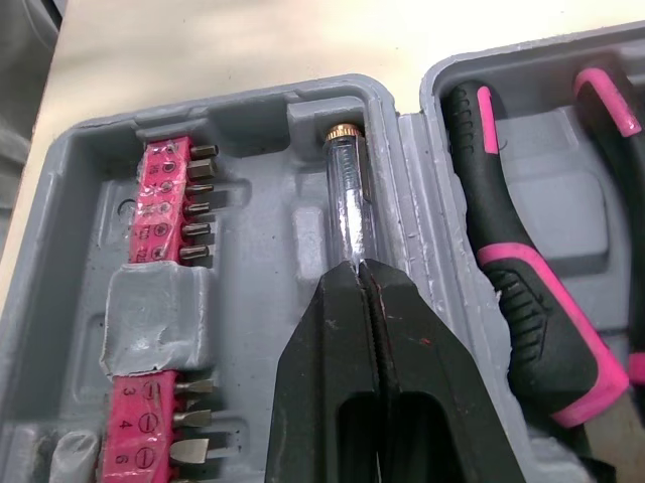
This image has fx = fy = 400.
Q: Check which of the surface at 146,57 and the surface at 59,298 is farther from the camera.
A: The surface at 146,57.
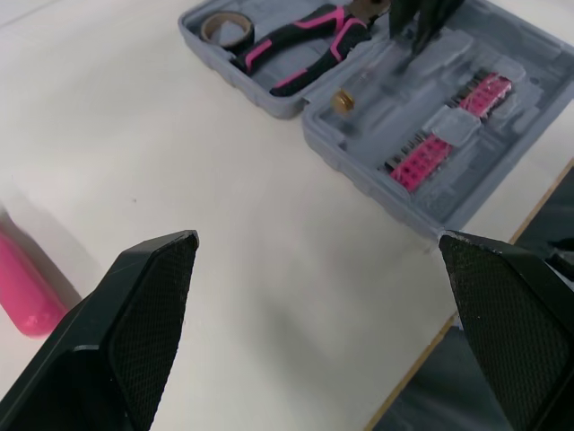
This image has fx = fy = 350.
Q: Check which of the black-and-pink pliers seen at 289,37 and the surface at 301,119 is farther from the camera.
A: The black-and-pink pliers seen at 289,37.
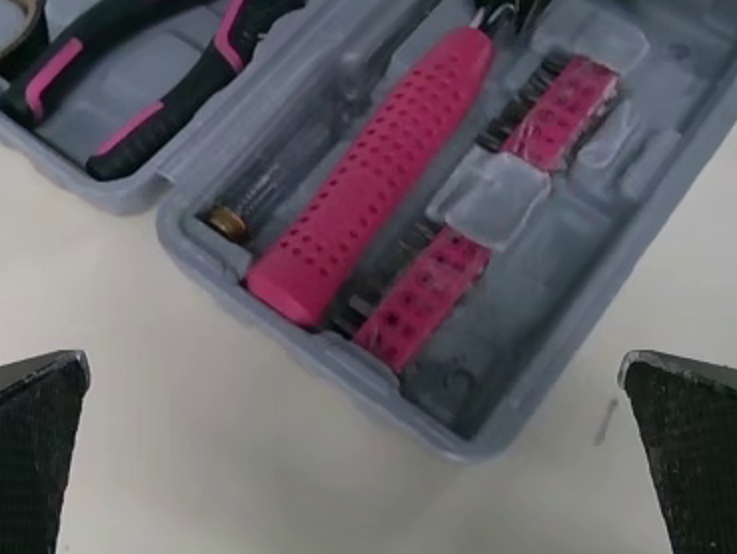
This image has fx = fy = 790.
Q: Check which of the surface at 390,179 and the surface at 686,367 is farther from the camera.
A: The surface at 390,179.
